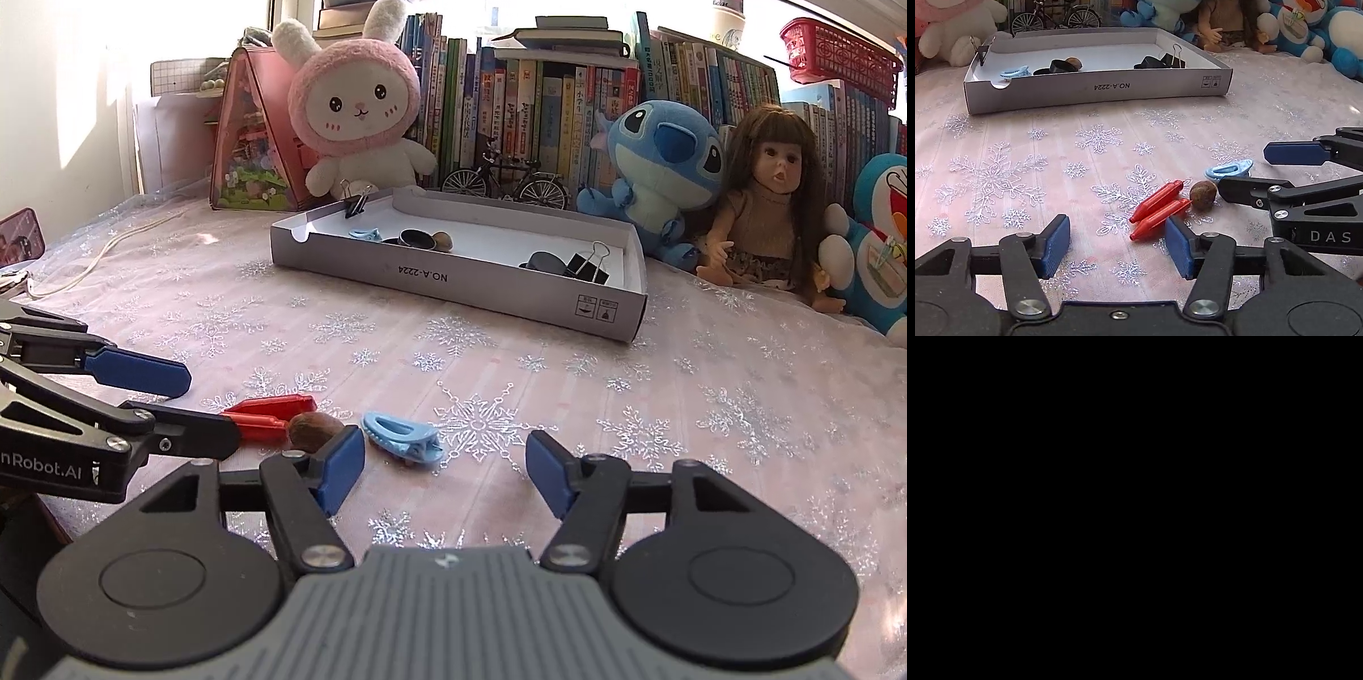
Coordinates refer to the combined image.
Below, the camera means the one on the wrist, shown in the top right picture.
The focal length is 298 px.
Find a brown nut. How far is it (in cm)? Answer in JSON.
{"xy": [1203, 195], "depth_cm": 18.5}
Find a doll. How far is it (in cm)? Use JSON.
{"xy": [1231, 0], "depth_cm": 52.3}
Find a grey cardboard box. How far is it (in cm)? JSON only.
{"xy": [1097, 85], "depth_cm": 29.2}
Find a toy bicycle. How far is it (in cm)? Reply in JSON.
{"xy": [1057, 14], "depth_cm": 54.6}
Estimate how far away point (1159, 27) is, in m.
0.506
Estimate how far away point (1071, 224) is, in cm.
17.4
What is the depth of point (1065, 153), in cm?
23.3
